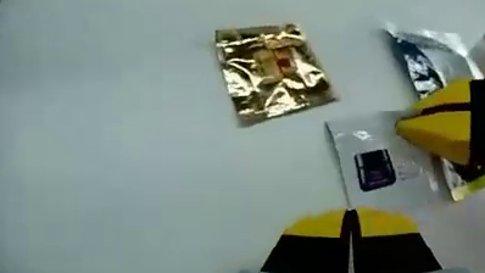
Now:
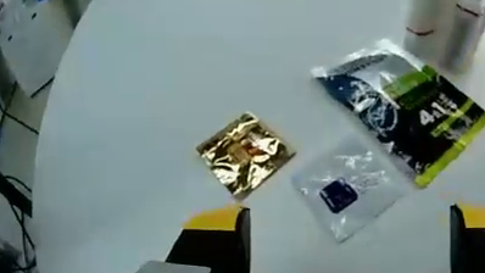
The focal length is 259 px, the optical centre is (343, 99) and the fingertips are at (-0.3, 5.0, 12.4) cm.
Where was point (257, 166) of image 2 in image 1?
[286, 92]
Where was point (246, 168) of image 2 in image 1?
[270, 88]
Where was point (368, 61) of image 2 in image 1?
[437, 45]
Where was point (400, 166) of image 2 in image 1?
[440, 168]
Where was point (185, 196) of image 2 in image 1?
[179, 88]
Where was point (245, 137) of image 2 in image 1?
[282, 50]
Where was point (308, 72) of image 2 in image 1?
[378, 23]
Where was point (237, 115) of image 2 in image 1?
[281, 22]
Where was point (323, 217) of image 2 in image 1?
[349, 189]
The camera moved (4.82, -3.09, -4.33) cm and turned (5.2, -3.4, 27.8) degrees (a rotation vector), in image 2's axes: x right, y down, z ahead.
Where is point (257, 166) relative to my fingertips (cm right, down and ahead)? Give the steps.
In image 1: (286, 92)
Lens distortion: too large to triangulate
Depth ≈ 19.3 cm
Right of the camera ≈ -6.8 cm
Down from the camera ≈ 5.3 cm
From the fingertips = (right, down, depth) − fingertips = (-6.8, 5.3, 19.3) − (-0.3, 5.0, 12.4) = (-6.5, 0.3, 6.9) cm
Between the fingers? no
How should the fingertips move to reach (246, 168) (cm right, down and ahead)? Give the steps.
In image 1: (270, 88)
Lens distortion: too large to triangulate
Depth ≈ 19.0 cm
Right of the camera ≈ -7.7 cm
Down from the camera ≈ 5.5 cm
From the fingertips = (right, down, depth) − fingertips = (-7.7, 5.5, 19.0) − (-0.3, 5.0, 12.4) = (-7.4, 0.5, 6.6) cm
Between the fingers? no
